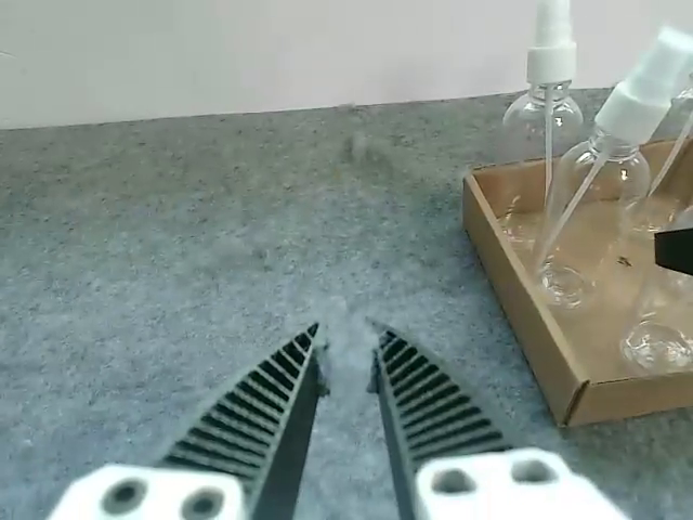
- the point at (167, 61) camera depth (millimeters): 434
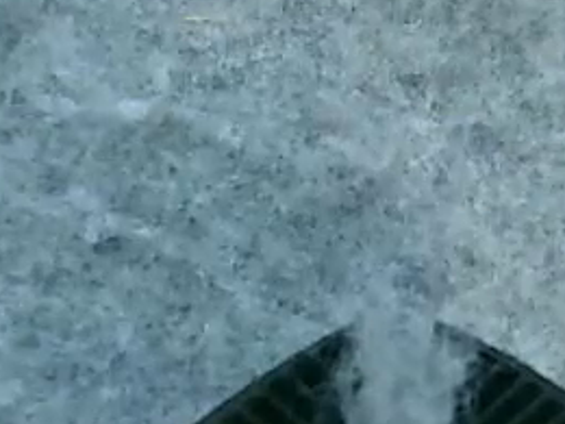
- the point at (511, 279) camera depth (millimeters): 128
